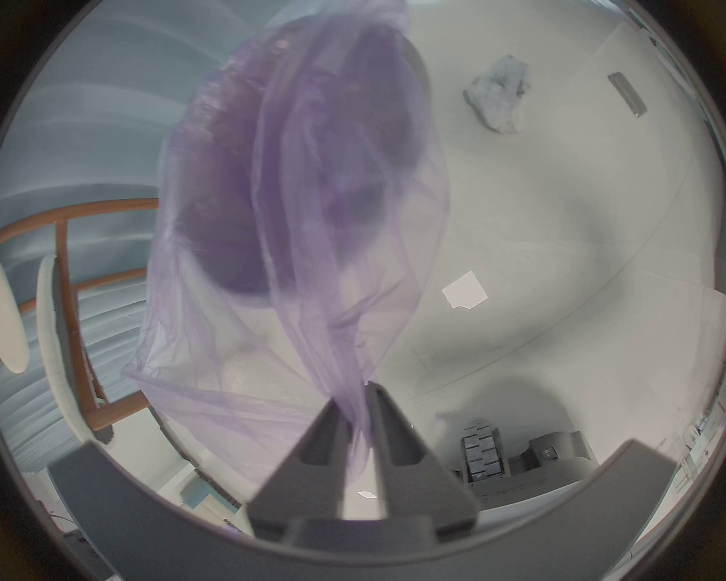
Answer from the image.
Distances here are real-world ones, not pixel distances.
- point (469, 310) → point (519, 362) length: 152 mm
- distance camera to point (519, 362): 292 mm
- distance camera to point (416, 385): 363 mm
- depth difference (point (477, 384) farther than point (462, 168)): 65 mm
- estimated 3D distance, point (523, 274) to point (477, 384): 220 mm
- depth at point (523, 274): 265 mm
